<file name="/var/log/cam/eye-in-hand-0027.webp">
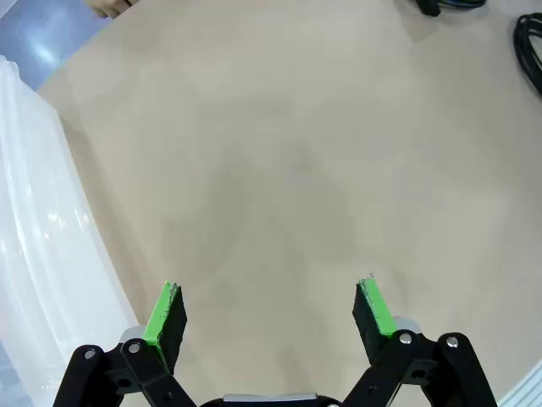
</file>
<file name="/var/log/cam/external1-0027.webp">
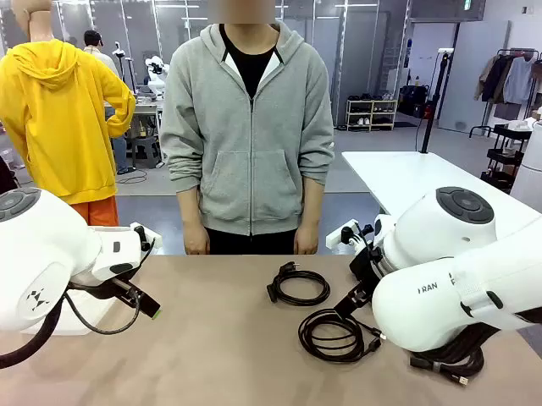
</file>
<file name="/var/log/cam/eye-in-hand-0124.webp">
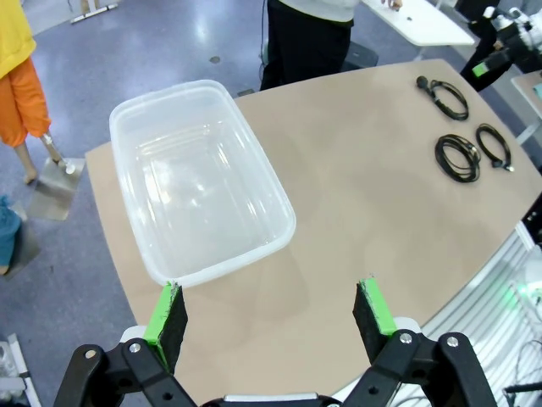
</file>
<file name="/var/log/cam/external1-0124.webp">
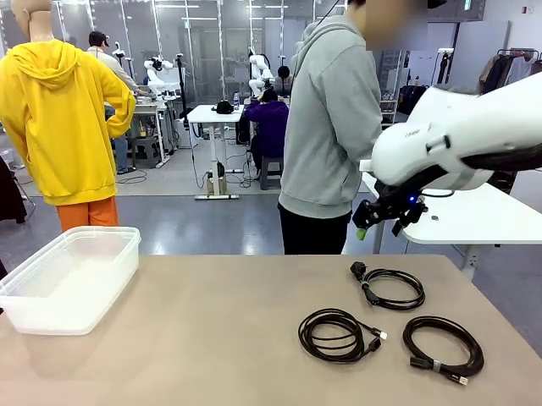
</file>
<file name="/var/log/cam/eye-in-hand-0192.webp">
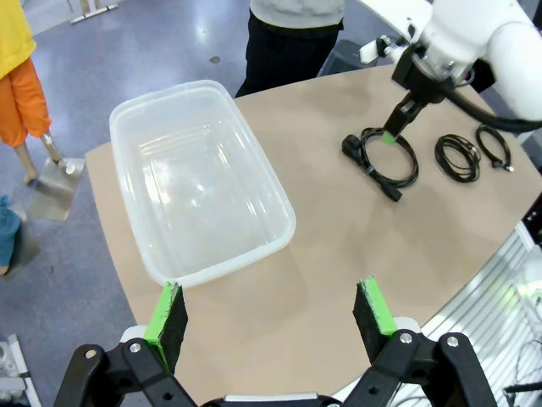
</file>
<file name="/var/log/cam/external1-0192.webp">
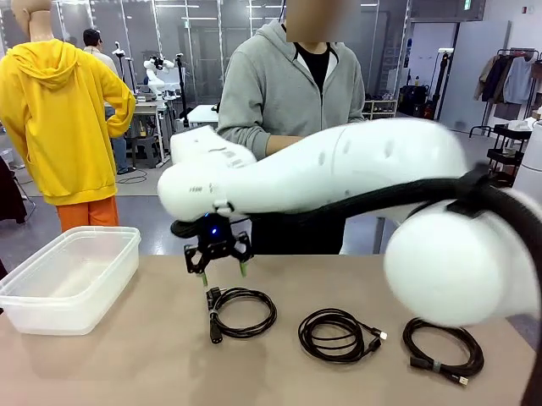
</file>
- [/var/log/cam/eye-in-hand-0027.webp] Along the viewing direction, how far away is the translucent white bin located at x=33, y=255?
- It's about 14.8 centimeters away.
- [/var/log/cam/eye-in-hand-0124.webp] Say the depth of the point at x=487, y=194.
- It's 65.5 centimeters away.
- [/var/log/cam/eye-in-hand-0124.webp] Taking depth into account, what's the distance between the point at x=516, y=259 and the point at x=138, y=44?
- I'd say 263.0 centimeters.
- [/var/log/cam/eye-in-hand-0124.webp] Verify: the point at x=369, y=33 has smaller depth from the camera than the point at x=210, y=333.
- No
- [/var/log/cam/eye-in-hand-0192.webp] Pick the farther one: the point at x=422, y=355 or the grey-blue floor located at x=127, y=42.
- The grey-blue floor located at x=127, y=42 is farther.
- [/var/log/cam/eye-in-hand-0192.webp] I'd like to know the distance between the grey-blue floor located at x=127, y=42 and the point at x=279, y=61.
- roughly 178.6 centimeters
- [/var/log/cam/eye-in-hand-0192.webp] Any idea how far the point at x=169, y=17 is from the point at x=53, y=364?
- The distance is about 265.7 centimeters.
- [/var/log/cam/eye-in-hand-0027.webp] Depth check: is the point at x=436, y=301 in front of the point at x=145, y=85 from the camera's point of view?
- Yes
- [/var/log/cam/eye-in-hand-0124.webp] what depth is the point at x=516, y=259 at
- It's 76.2 centimeters away.
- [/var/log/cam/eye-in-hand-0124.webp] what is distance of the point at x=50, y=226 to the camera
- 131.2 centimeters.
